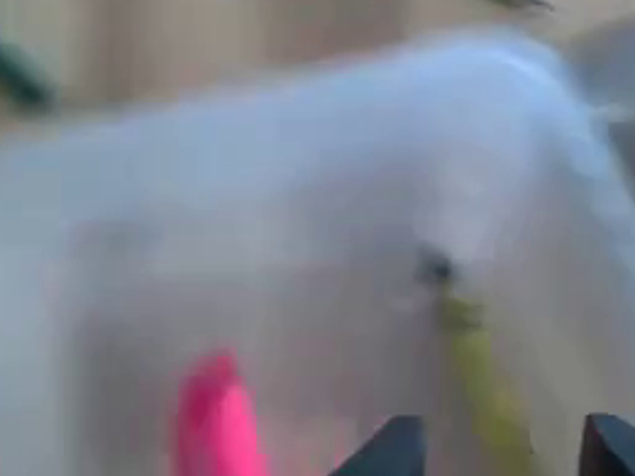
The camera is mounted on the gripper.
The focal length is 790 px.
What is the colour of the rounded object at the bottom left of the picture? Bright pink
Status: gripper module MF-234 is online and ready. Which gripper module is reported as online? MF-234
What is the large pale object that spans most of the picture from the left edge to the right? It appears to be a translucent, whitish plastic container with rounded corners.
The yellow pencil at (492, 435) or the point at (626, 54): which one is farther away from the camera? The point at (626, 54).
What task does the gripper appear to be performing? It appears to be reaching into a container to pick up or put down an item.
